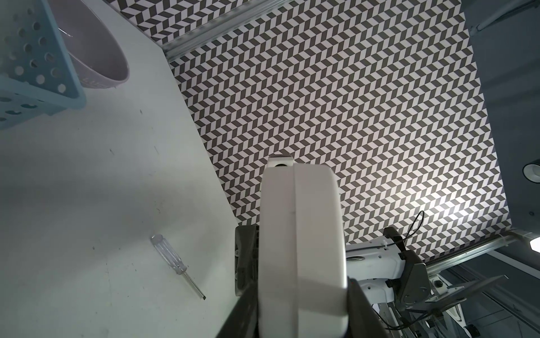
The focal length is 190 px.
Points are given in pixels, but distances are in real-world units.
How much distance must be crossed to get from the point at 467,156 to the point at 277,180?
846 mm

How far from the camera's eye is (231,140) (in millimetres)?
684

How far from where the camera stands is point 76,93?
19.0cm

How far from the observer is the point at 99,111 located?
301 millimetres

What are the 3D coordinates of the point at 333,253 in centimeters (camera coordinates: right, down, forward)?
(1.9, 2.7, 7.4)

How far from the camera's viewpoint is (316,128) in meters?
0.665

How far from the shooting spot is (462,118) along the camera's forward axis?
636 millimetres

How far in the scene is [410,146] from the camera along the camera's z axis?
0.655m

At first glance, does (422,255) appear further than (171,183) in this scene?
Yes

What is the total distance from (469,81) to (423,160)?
27.3 cm

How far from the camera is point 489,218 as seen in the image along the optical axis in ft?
2.231

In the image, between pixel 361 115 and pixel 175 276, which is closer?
pixel 175 276

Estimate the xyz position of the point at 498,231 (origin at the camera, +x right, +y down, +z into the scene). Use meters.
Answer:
(0.781, 0.176, 0.687)

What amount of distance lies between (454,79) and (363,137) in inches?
13.03

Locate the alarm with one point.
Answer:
(301,248)

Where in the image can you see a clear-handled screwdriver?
(175, 261)

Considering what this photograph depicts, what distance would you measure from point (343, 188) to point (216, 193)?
1.440ft

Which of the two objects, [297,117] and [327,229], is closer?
[327,229]

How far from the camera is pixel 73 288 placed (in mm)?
197
